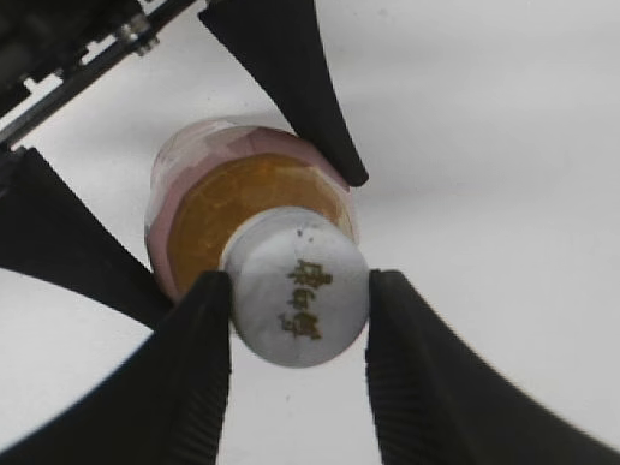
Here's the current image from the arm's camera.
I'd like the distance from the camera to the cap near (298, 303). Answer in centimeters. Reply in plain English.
In camera coordinates, the cap near (298, 303) has a depth of 11.7cm.
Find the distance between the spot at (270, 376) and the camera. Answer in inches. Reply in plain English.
The distance between the lens and the spot at (270, 376) is 14.1in.
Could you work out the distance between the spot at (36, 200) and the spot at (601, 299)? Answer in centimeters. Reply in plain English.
A string stretched from the spot at (36, 200) to the spot at (601, 299) would measure 36.8cm.
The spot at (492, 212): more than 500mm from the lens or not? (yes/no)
no
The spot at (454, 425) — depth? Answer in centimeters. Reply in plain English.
Measured from the camera, the spot at (454, 425) is 7.0cm away.
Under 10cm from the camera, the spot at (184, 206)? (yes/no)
no
